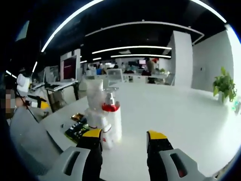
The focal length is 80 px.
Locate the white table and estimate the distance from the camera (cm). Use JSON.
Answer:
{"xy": [181, 124], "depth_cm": 26.4}

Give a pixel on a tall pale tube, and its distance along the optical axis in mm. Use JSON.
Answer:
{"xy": [94, 92], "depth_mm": 194}

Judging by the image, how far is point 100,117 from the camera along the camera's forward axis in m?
0.157

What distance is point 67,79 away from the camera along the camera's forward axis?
643mm

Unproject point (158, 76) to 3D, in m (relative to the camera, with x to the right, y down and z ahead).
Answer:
(1.193, -0.650, 2.660)

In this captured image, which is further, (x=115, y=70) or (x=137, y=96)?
(x=115, y=70)

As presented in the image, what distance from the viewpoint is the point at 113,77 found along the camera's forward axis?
2.209 meters

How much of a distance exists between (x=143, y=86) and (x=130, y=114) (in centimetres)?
66.8

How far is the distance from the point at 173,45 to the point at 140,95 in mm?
3056

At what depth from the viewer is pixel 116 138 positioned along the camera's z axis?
20.0 centimetres

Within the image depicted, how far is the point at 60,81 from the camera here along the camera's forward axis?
642 millimetres

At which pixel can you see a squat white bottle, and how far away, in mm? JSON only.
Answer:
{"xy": [96, 122], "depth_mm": 164}

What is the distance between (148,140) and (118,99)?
49.4 cm

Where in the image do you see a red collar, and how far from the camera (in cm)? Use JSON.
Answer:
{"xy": [111, 108], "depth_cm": 17.6}

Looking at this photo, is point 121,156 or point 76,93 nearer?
point 121,156

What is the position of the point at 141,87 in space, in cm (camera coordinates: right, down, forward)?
(19.9, -8.4, 92.7)

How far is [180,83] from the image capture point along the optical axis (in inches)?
92.35

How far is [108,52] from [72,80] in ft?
16.830

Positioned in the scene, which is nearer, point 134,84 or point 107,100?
point 107,100

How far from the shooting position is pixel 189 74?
213.6cm

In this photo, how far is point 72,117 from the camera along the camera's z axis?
327mm
